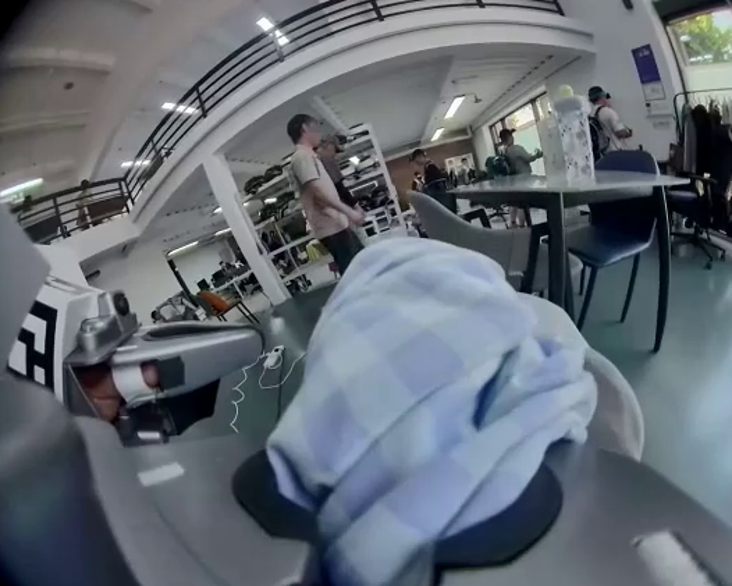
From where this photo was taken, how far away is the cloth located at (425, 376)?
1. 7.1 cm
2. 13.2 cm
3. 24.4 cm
1. 7.1 cm
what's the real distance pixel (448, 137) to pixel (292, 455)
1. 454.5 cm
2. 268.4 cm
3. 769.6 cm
3. 769.6 cm
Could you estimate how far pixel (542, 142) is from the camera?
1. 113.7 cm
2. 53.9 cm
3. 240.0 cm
3. 240.0 cm
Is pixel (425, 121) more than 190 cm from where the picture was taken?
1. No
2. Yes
2. Yes
